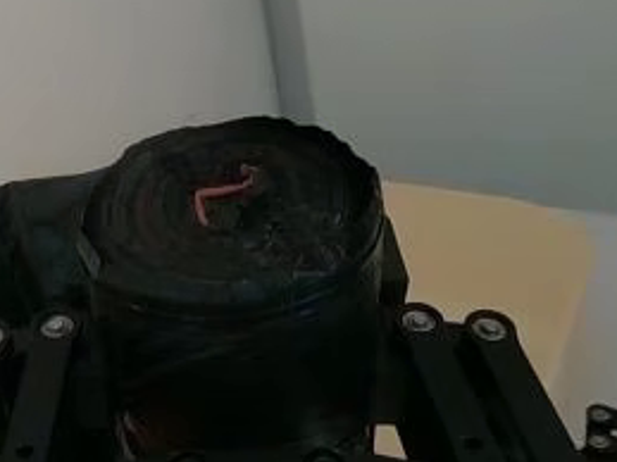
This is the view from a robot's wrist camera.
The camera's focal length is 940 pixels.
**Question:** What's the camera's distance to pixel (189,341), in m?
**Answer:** 0.132 m.

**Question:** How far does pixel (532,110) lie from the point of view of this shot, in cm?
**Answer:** 75.7 cm.

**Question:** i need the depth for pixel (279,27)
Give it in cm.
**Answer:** 80.9 cm.

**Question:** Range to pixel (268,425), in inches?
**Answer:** 5.5 in.

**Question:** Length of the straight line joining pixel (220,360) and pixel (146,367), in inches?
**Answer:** 0.5 in.

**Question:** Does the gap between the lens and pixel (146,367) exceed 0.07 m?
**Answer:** Yes.

